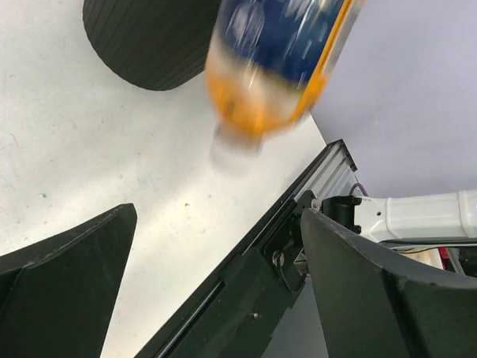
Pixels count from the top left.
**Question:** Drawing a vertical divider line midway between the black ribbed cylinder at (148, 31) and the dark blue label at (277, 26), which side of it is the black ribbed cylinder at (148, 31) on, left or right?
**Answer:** left

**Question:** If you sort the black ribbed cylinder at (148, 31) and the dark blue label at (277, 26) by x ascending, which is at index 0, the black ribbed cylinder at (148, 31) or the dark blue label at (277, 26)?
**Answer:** the black ribbed cylinder

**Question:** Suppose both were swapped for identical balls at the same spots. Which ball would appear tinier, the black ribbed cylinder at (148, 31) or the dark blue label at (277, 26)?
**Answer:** the black ribbed cylinder

